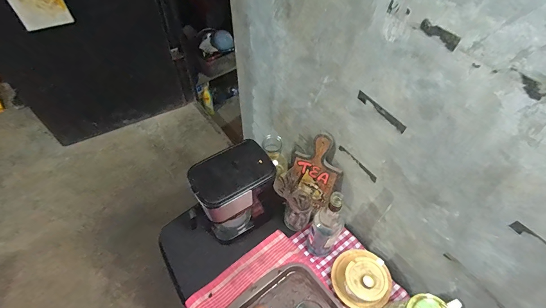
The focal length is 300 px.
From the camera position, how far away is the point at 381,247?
32.89 inches

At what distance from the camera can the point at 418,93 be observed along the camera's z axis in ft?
1.66

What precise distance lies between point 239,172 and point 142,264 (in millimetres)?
1090

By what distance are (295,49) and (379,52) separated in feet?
0.84

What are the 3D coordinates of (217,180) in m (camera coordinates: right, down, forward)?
(-0.131, 0.063, 0.710)

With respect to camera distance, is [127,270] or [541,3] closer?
[541,3]

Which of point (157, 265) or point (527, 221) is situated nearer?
point (527, 221)

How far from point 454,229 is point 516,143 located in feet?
0.77

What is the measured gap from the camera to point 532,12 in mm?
338

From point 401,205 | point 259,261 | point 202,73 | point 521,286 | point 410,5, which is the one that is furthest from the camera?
point 202,73

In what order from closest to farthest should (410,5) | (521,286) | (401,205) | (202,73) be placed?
1. (410,5)
2. (521,286)
3. (401,205)
4. (202,73)

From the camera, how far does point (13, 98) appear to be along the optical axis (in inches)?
76.76

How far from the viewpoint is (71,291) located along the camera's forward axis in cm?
141.2

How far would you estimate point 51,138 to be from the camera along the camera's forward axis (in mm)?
1887

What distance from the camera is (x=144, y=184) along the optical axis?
1.85m

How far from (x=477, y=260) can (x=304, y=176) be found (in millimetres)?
444

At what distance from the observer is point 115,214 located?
1.71 meters

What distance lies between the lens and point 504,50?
1.235 feet

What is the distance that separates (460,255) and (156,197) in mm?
1617

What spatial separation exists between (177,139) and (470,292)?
181.0cm

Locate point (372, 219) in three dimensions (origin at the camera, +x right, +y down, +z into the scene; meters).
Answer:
(0.269, 0.176, 0.807)

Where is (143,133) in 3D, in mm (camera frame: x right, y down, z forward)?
(-875, -139, 2021)

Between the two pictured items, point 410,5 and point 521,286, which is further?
point 521,286
